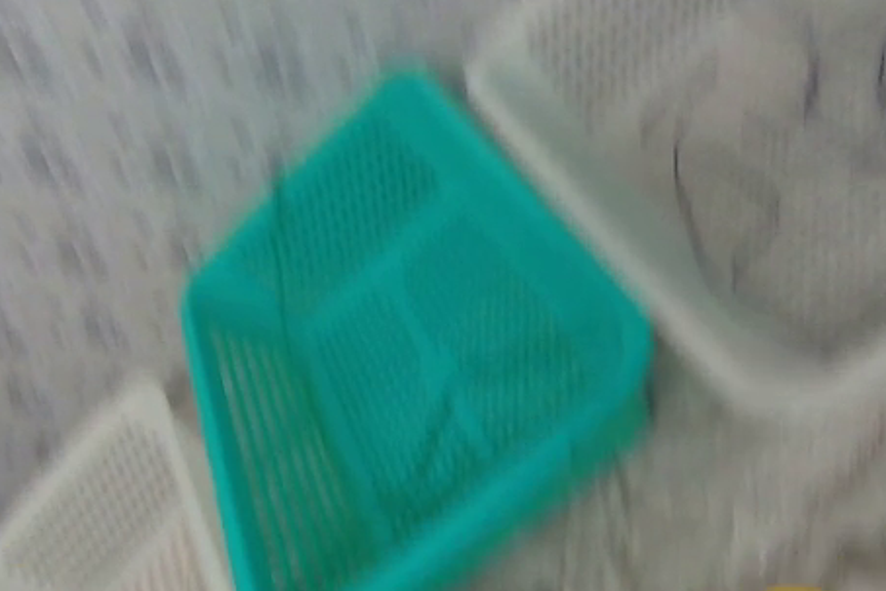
Query: check: width of the teal basket at (420,361) < 0.5 metres?
Result: yes
Query: How far is the white basket at (121,521) from me, looking through this camera?
Result: roughly 0.630 metres
Query: Give the depth of the teal basket at (420,361) relative to the camera.
Result: roughly 0.554 metres
